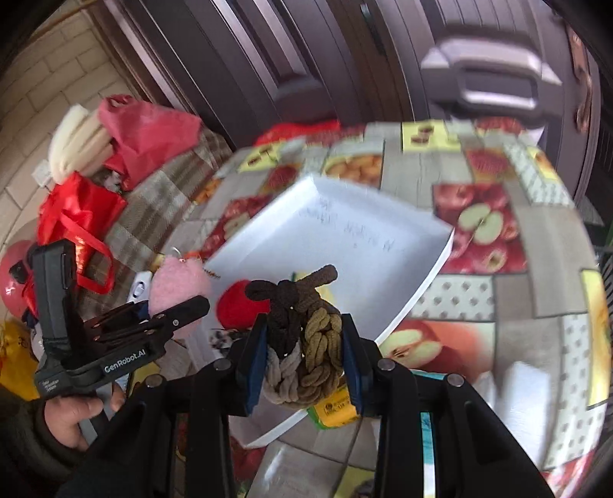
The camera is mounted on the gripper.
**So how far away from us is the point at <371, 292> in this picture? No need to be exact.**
The point at <371, 292> sits about 25 cm away.

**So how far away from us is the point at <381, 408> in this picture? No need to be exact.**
The point at <381, 408> sits about 6 cm away.

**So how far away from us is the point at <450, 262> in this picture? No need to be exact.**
The point at <450, 262> sits about 23 cm away.

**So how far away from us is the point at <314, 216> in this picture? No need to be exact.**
The point at <314, 216> sits about 36 cm away.

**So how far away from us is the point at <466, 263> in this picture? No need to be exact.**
The point at <466, 263> sits about 22 cm away.

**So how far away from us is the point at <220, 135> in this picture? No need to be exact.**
The point at <220, 135> sits about 70 cm away.

